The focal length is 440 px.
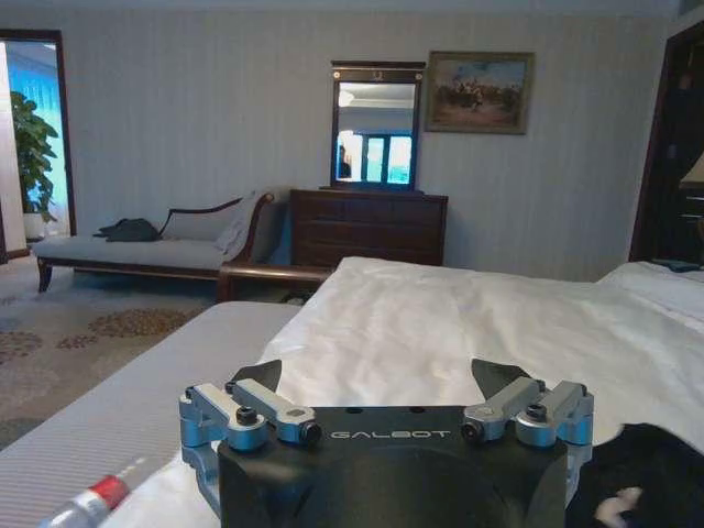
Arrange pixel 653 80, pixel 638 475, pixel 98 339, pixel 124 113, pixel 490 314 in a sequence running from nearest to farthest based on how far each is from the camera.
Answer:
pixel 638 475 < pixel 490 314 < pixel 98 339 < pixel 653 80 < pixel 124 113

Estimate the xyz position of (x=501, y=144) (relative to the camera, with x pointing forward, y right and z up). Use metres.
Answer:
(3.403, 1.158, 0.994)

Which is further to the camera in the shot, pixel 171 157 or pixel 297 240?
pixel 171 157

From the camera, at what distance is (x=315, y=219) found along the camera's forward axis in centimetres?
318.1

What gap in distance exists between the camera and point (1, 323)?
256.4cm

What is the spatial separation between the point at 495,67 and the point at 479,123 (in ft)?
1.39

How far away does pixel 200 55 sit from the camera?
3.49m

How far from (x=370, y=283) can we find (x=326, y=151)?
7.807 feet

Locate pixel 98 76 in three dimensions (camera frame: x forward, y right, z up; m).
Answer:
(3.596, -2.141, 1.630)

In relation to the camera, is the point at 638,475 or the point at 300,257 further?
the point at 300,257

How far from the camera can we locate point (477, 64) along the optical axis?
3.30m

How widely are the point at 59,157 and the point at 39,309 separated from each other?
264.3cm

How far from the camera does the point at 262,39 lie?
341.6 cm

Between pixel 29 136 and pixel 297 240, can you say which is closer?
pixel 297 240

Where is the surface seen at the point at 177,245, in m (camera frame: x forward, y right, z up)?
(3.279, -1.338, 0.189)

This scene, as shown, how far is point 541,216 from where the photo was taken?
3.47m

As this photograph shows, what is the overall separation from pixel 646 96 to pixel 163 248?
378.1cm

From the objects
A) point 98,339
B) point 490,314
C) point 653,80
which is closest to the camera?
point 490,314

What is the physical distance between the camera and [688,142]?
3.08 m

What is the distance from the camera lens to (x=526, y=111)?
10.935ft

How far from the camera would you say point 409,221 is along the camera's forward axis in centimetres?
311.6

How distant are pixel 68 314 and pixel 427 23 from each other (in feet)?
10.77

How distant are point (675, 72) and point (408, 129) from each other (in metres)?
1.92
